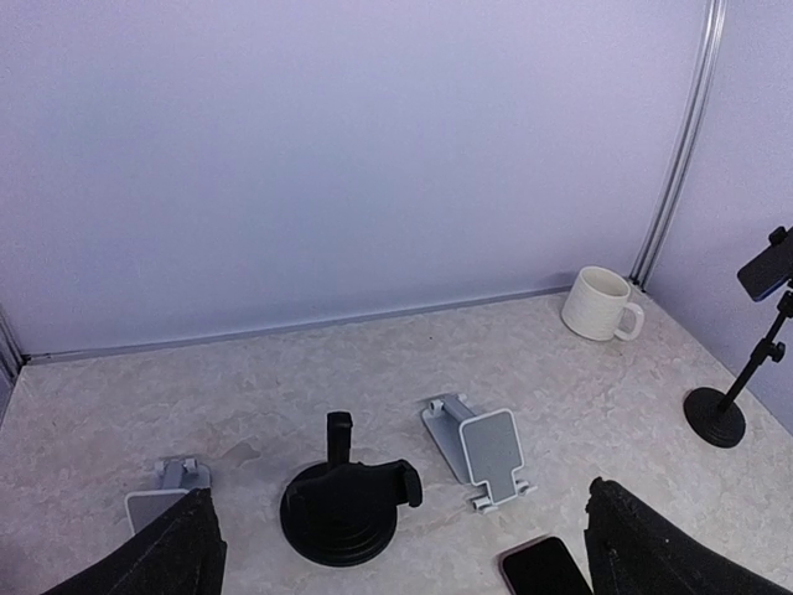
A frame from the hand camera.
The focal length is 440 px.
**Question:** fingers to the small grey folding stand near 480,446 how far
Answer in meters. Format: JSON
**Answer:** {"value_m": 0.345}

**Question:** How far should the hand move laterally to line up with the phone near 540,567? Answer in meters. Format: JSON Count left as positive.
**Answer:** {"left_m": -0.134}

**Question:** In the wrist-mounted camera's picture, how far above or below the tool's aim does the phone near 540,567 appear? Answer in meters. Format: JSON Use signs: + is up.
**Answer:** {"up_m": -0.292}

